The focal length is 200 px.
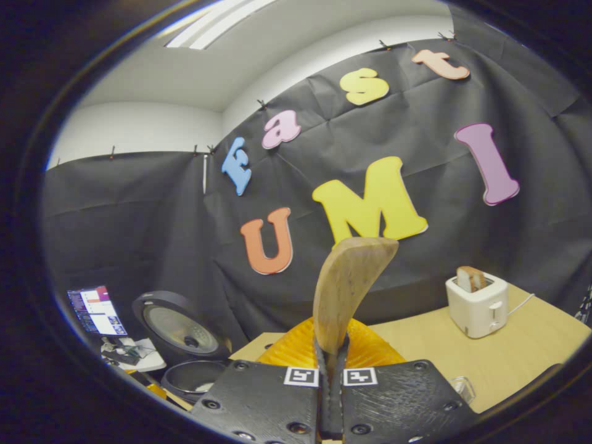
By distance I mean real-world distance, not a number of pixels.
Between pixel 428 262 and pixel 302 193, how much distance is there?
0.57 metres

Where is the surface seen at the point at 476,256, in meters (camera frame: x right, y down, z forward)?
(0.566, 0.111, 0.444)

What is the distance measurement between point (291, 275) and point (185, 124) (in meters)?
2.07

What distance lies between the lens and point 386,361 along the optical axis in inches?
2.74

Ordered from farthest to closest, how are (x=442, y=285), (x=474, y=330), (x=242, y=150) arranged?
(x=242, y=150)
(x=442, y=285)
(x=474, y=330)

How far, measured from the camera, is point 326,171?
0.77m

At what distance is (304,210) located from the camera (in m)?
0.83

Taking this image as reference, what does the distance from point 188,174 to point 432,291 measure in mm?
1476

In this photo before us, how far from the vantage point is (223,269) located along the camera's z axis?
1.08 meters

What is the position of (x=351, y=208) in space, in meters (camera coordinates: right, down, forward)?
(0.194, -0.056, 0.694)

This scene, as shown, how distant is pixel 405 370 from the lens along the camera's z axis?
54 mm

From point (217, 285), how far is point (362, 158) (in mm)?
1056

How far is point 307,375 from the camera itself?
6.1cm

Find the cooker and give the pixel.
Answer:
(192,375)

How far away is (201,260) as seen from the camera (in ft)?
3.51

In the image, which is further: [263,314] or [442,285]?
[263,314]

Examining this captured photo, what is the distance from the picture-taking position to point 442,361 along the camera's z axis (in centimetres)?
28.8

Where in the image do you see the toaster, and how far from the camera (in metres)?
(478,305), 0.287 metres

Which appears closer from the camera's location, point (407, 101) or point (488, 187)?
point (488, 187)
